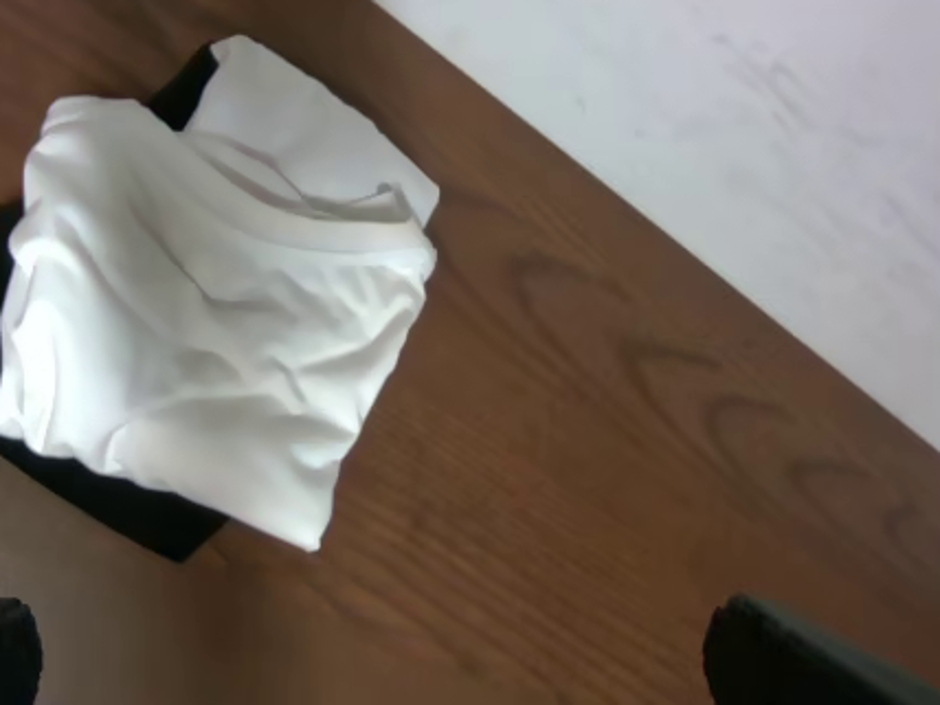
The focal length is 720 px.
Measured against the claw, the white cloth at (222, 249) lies left.
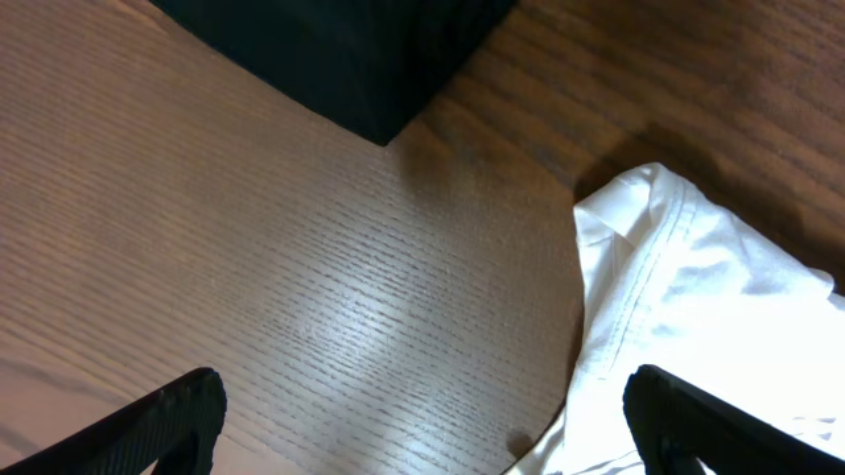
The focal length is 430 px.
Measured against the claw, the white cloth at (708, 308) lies right.
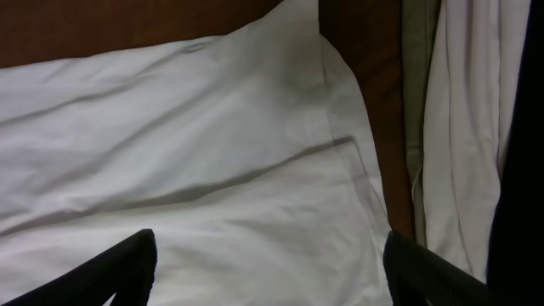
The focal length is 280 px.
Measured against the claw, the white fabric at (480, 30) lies right.
